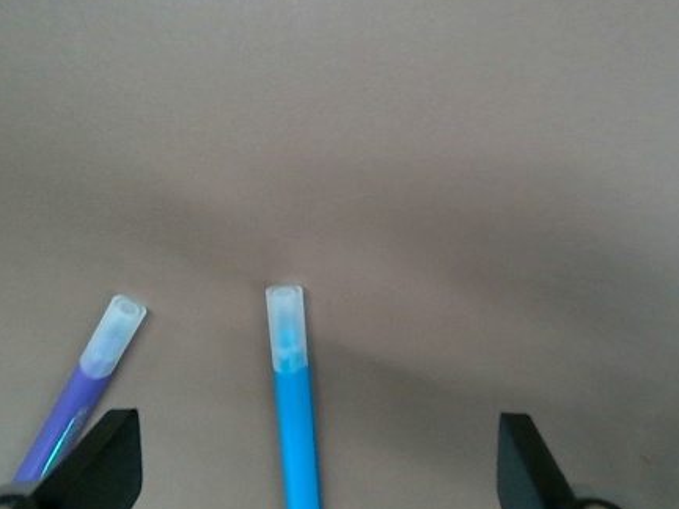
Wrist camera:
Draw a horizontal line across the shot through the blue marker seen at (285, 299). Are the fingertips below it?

yes

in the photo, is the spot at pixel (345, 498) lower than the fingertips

yes

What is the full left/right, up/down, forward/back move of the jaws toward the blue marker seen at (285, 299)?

2.3 cm to the left, then 1.0 cm up, then 9.5 cm forward

